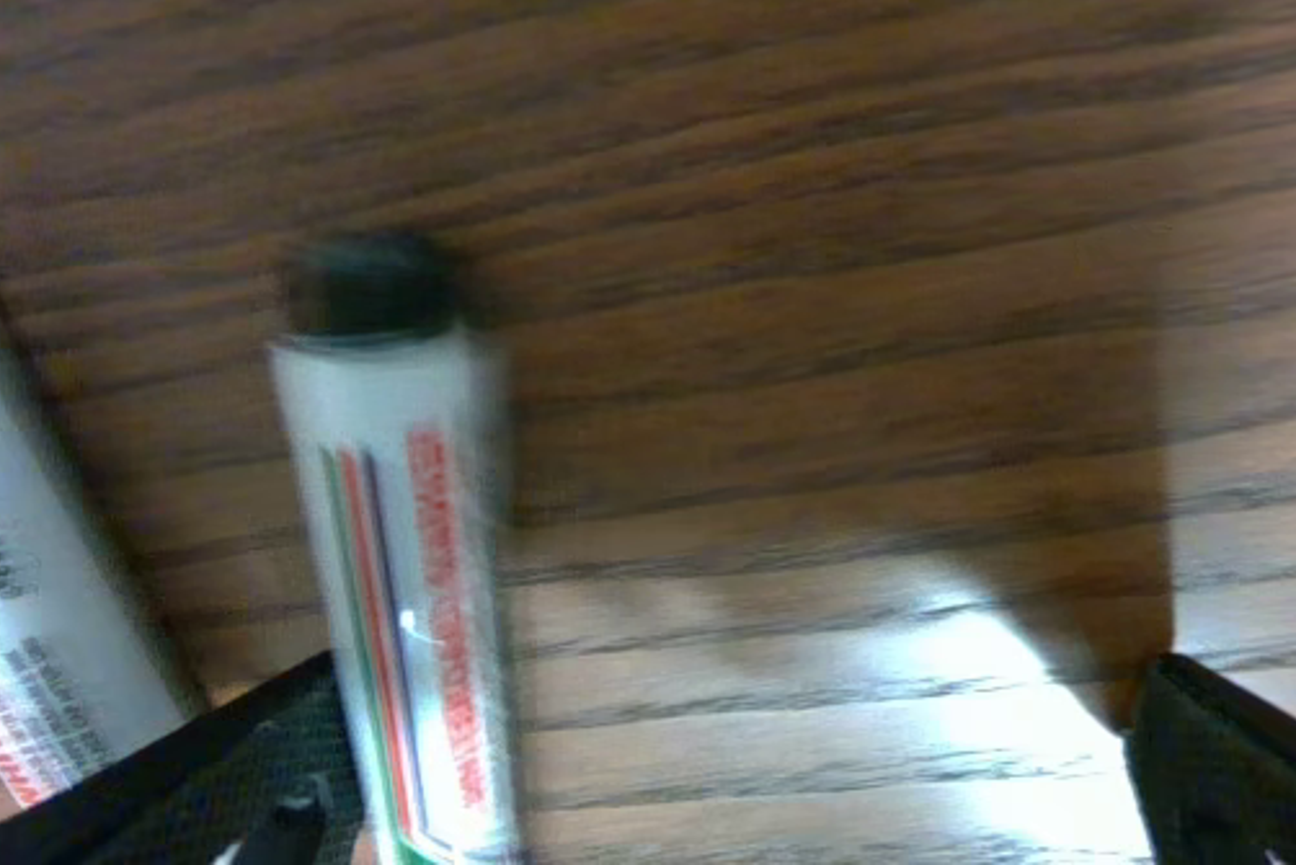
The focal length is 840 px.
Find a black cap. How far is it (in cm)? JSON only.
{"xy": [367, 280], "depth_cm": 7.9}
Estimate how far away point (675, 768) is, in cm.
10.1
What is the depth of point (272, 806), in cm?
7.6
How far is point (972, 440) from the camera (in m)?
0.085
